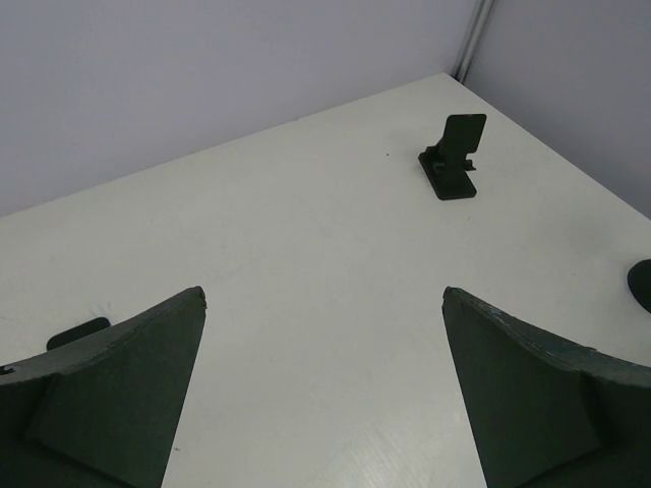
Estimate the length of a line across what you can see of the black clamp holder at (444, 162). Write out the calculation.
Real span ≈ 13.5 cm
Opposite edges: (444, 200), (455, 115)
Span in pixels = √((455 − 444)² + (200 − 115)²) = 86 px
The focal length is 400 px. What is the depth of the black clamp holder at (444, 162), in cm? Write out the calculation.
Distance from the camera = focal length × real span / span in pixels = 400 × 13.5 / 86 = 62.8 cm
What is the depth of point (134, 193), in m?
0.62
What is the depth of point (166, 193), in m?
0.63
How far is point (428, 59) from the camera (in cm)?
84.7
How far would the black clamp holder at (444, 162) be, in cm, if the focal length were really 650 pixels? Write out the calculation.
Distance from the camera = focal length × real span / span in pixels = 650 × 13.5 / 86 = 102.0 cm
